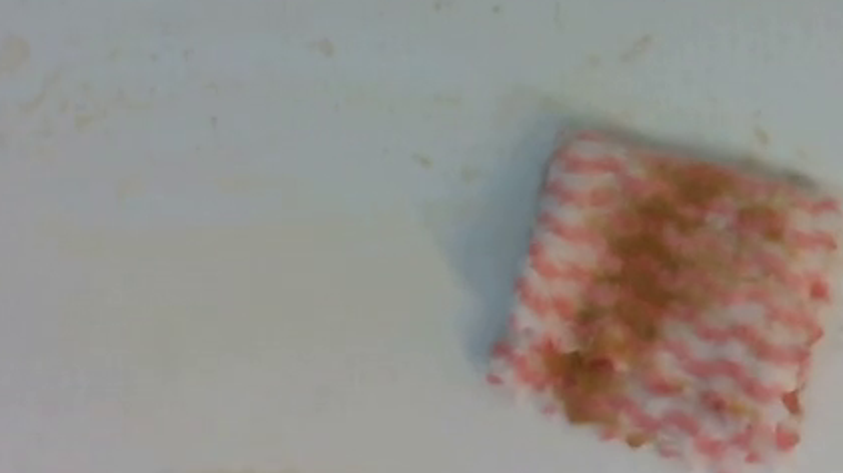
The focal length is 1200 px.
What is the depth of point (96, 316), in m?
0.449
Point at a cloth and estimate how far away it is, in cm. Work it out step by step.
Location: (670, 296)
Edge pixels: (524, 261), (816, 346)
Apparent size = √((816 − 524)² + (346 − 261)²) = 304 px
True size ≈ 11.0 cm
Distance = focal length × true size ÷ apparent size = 1200 × 11.0 ÷ 304 = 43.4 cm
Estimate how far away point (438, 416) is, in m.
0.437
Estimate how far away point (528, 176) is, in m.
0.469
